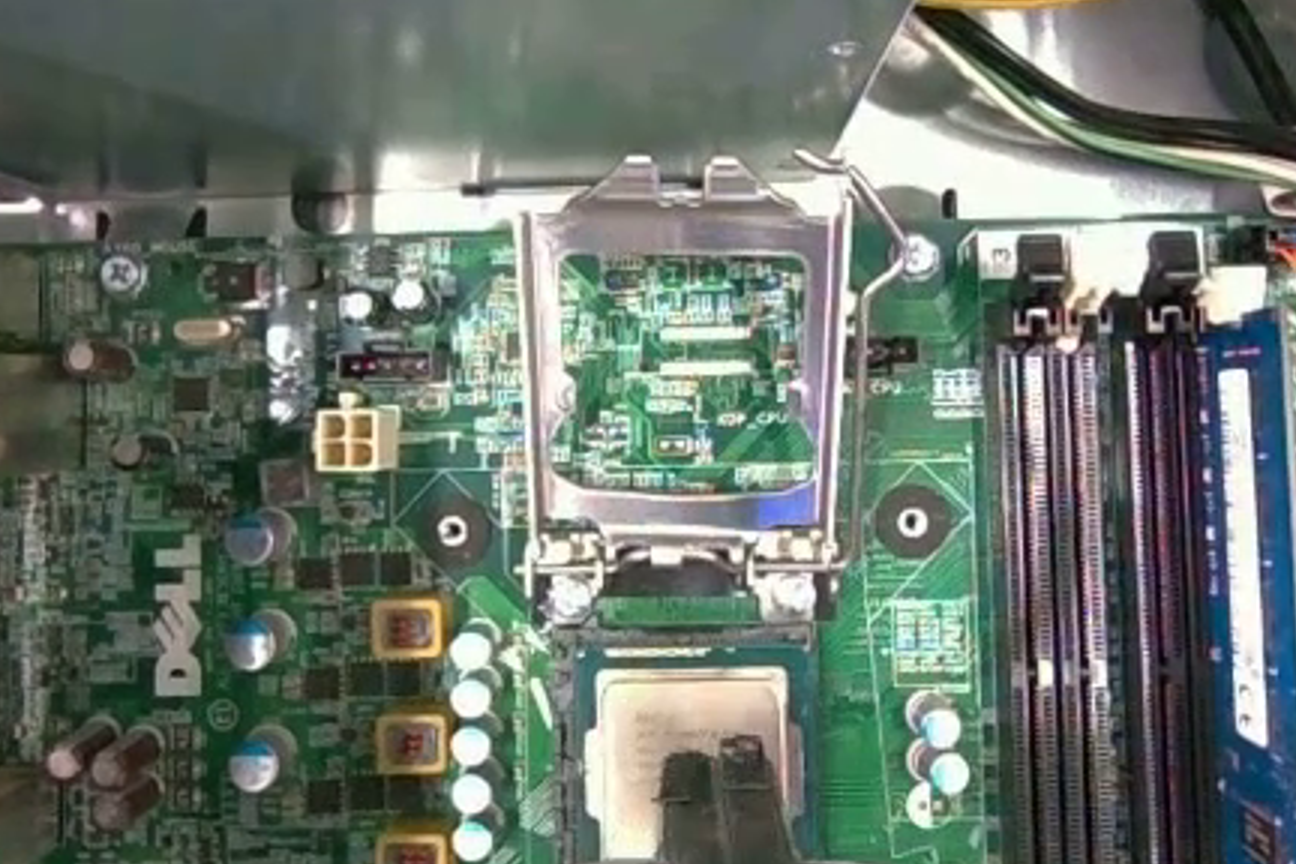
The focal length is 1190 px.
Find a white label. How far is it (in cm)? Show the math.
Position in the image: (1234, 382)
Edge pixels: (1233, 370), (1253, 741)
Size in the image = √((1253 - 1233)² + (741 - 370)²) = 372 px
Actual size ≈ 5.3 cm
Distance from the camera = focal length × actual size / size in the image = 1190 × 5.3 / 372 = 17.0 cm
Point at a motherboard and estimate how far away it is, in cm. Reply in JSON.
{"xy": [355, 634], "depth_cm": 19.6}
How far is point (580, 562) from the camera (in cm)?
19.2
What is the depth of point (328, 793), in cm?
19.3
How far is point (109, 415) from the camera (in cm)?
20.0
